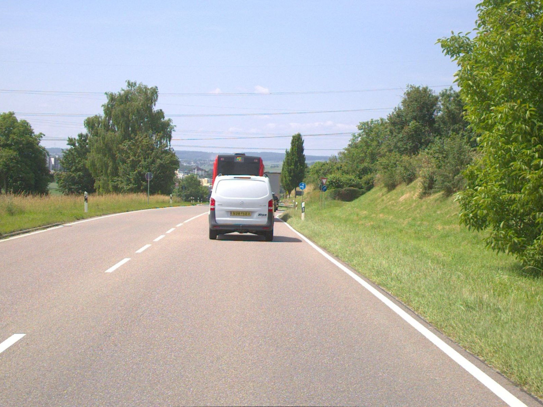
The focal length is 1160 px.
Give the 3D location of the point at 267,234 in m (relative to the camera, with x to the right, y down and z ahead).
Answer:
(-0.11, 0.88, 33.15)

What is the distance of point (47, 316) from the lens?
13.2 m

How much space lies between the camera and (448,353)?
1076 centimetres

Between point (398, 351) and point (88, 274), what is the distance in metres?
9.36

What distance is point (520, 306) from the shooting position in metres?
14.0

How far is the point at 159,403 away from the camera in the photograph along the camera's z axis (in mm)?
8072

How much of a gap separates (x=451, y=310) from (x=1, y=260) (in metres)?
11.7

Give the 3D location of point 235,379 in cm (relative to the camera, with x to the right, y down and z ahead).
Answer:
(-28, 137, 913)

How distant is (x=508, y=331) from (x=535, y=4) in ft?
33.9

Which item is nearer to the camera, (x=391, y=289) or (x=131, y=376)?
(x=131, y=376)

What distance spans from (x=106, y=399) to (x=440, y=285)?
27.7 ft

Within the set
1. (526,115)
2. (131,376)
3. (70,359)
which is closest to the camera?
(131,376)

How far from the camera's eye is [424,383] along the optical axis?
9101 millimetres

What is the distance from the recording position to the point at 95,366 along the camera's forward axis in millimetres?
9743

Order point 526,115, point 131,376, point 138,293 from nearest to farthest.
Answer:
1. point 131,376
2. point 138,293
3. point 526,115

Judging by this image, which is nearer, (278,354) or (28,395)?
(28,395)

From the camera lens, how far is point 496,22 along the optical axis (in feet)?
69.6

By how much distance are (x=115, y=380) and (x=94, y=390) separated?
0.54m

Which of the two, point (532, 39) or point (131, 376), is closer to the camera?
point (131, 376)

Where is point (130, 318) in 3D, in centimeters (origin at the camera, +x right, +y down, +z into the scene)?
(-159, 128, 1309)

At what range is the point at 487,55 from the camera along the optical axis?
22496mm

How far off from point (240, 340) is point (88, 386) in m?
2.91

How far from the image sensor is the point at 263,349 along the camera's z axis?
1083 centimetres
